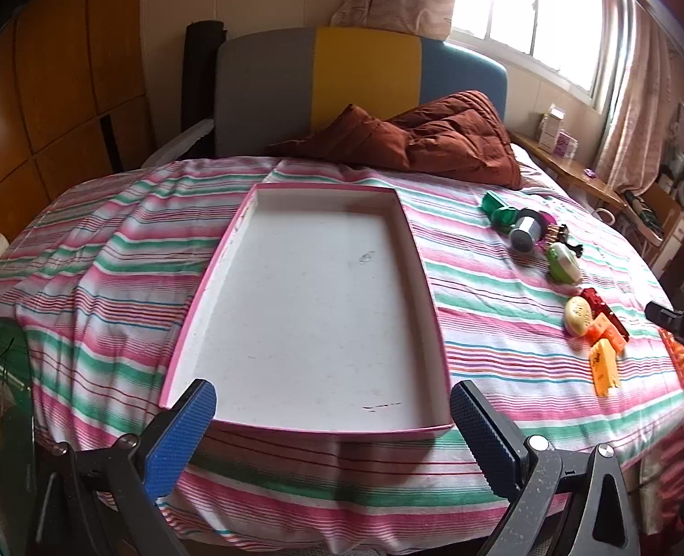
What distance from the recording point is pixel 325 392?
0.19m

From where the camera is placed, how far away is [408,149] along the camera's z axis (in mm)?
470

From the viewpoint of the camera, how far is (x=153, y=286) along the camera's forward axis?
25.5cm

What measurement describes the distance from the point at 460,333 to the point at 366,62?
969 mm

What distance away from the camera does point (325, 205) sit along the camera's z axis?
35.9 centimetres

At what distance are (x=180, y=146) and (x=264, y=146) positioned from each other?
33.7 centimetres

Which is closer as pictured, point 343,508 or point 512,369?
point 343,508

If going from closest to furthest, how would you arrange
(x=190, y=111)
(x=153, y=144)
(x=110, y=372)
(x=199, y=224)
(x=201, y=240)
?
(x=110, y=372), (x=201, y=240), (x=199, y=224), (x=190, y=111), (x=153, y=144)

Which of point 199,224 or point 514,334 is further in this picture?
point 199,224

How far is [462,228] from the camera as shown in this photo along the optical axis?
1.220 ft

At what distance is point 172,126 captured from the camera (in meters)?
1.10

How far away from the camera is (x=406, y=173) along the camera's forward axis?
1.573 feet

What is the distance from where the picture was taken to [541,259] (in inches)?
13.84

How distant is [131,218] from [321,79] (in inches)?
31.84

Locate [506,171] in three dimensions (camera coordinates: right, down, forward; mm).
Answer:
(355, -237, 503)

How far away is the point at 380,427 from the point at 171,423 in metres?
0.14

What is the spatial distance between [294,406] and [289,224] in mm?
216

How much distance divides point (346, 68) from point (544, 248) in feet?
2.80

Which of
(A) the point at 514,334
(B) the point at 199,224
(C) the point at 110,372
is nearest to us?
(C) the point at 110,372

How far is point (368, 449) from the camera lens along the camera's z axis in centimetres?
15.8

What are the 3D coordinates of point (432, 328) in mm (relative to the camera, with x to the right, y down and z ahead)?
(70, 38, 207)

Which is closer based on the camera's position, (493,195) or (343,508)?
(343,508)

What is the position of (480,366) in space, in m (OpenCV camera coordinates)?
(0.117, 0.072, 0.207)
